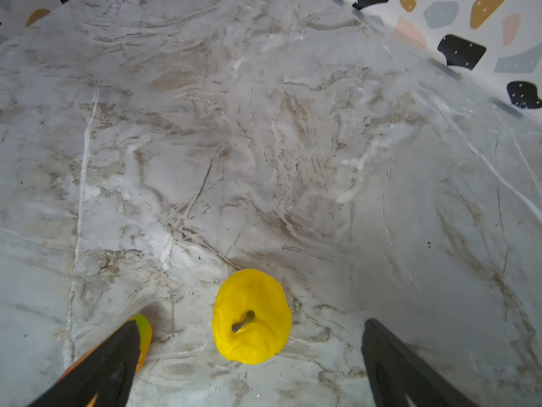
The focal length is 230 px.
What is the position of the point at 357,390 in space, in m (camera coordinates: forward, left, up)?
(0.214, -0.077, -0.158)

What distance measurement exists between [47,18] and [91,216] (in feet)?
0.978

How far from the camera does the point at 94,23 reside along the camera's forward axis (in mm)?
302

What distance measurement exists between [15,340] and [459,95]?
0.566 m

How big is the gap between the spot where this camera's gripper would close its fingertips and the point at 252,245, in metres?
0.146

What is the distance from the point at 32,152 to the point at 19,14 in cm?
26.6

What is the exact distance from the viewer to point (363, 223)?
0.260 metres

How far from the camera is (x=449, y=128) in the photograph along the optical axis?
30.9cm

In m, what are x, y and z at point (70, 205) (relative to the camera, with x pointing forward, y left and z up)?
(0.230, 0.219, -0.001)

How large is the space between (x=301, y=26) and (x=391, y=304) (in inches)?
14.15

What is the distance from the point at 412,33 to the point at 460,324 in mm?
377

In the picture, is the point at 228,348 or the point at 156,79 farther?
the point at 156,79

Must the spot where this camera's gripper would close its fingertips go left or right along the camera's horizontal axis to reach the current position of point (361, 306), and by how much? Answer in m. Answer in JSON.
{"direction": "right", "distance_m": 0.098}

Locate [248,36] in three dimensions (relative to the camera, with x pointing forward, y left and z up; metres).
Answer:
(0.322, 0.034, 0.224)

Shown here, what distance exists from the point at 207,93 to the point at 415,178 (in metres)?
0.273

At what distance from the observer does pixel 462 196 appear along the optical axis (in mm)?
282

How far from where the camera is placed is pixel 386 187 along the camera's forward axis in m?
0.276

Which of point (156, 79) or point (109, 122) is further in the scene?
point (156, 79)

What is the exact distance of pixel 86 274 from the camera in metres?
0.213

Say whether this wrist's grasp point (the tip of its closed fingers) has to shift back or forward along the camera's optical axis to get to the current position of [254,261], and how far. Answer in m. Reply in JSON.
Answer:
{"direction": "forward", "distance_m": 0.142}

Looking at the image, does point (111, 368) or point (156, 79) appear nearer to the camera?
point (111, 368)

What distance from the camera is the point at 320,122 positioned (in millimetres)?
292

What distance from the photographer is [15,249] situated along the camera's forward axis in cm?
21.2

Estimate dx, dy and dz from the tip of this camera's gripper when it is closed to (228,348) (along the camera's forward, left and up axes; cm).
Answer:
(6.8, 2.2, -4.7)

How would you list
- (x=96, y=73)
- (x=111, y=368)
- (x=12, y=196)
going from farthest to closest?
(x=96, y=73)
(x=12, y=196)
(x=111, y=368)

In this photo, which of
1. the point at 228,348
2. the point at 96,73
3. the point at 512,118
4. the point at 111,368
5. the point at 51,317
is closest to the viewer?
the point at 111,368

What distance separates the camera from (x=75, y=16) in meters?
0.303
